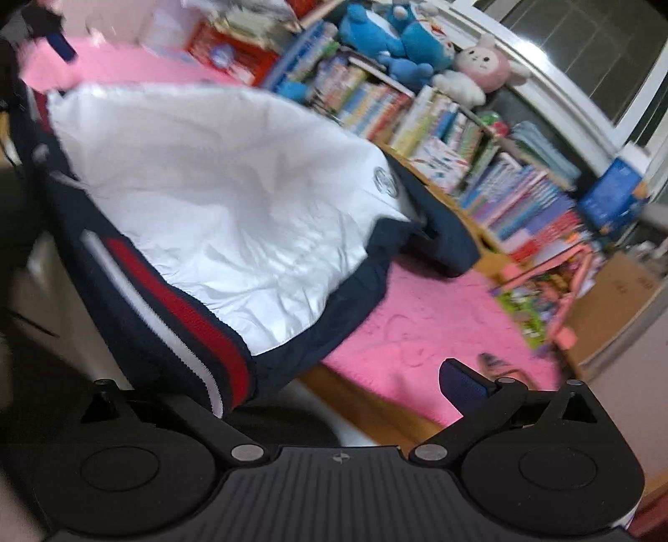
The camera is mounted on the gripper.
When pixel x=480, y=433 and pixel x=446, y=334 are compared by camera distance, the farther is pixel x=446, y=334.
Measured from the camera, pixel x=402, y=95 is 64.3 cm away.
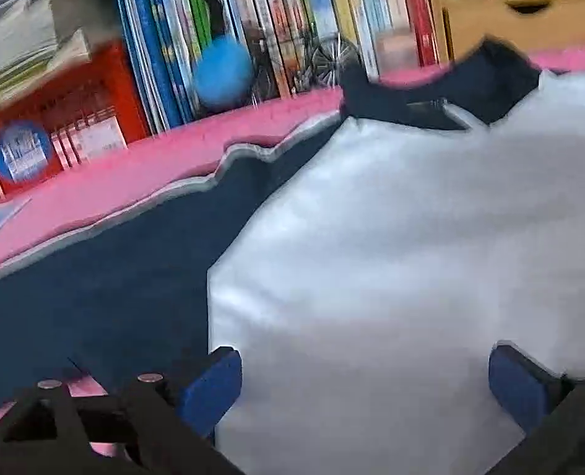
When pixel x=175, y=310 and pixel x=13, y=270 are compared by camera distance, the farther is pixel x=13, y=270.
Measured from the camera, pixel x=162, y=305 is 22.2 cm away.
